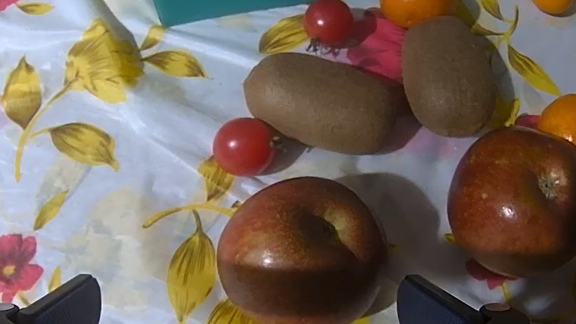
I need to know which is nearer the camera, the red apple near <302, 254> or the red cherry tomato near <243, 144>. Reply in plain English.
The red apple, by the look of it.
Does a 13 millimetres opening suffice to grasp the red cherry tomato near <243, 144> across its width? Return a boolean.
False
distance the red apple near <302, 254> and the red cherry tomato near <243, 144>
Reply in plain English.
~71 millimetres
